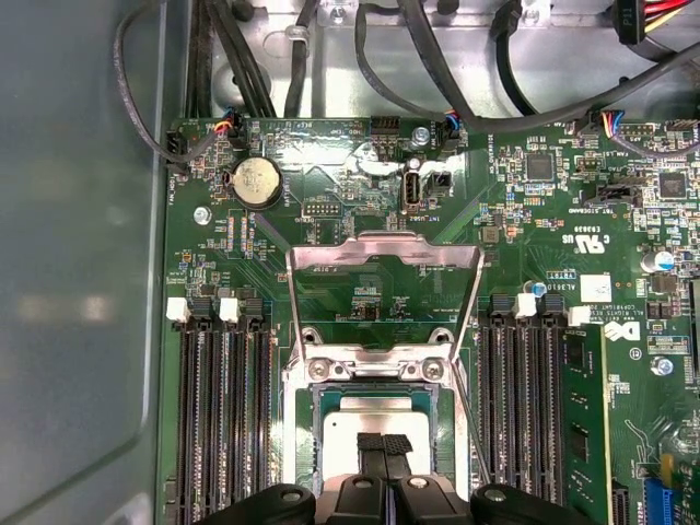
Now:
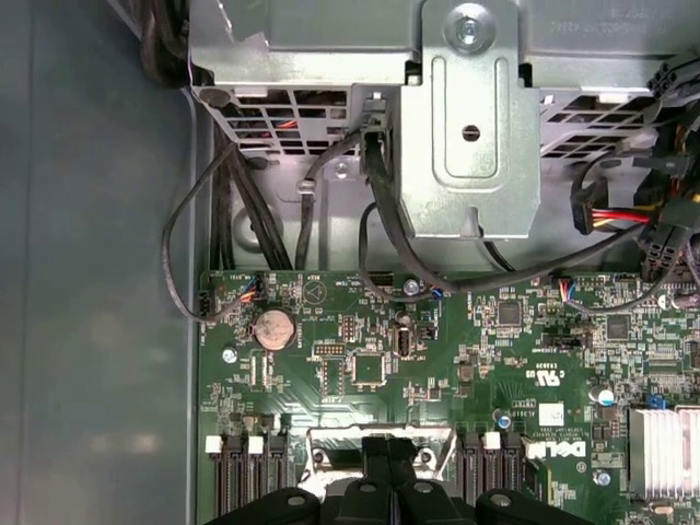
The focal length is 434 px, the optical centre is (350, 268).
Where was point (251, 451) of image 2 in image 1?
[224, 318]
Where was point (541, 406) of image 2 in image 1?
[583, 278]
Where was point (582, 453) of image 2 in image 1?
[636, 336]
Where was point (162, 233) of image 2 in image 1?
[116, 28]
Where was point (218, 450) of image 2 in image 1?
[183, 317]
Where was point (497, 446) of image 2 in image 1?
[531, 312]
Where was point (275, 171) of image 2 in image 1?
[262, 23]
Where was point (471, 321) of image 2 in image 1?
[494, 175]
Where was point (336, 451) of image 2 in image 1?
[331, 328]
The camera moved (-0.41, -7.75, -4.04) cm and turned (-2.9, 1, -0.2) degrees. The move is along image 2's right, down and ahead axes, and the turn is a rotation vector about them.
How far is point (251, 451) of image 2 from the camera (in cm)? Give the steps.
Same point in image 1: (224, 318)
Lens distortion: small
Without the rotation = (224, 318) rotated by (2.9, -1, 0.2) degrees = (216, 296)
Shift in y = 296 - 451 = -155 px
Pixels from centre = 296 - 268 = 28 px
Depth = (focal length * move down - pixels from centre * move ahead) / shift = (434 * (-7.75) - 28 * (-4.04)) / (-155) = (-3363.5 - (-113.12)) / (-155) = -3250.38 / (-155) = 21.0 cm
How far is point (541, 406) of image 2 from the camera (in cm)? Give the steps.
Same point in image 1: (583, 278)
Lens distortion: small
Without the rotation = (583, 278) rotated by (2.9, -1, 0.2) degrees = (573, 257)
Shift in y = 257 - 406 = -149 px
Pixels from centre = 257 - 268 = -11 px
Depth = (focal length * move down - pixels from centre * move ahead) / shift = (434 * (-7.75) - (-11) * (-4.04)) / (-149) = (-3363.5 - 44.44) / (-149) = -3407.94 / (-149) = 22.9 cm
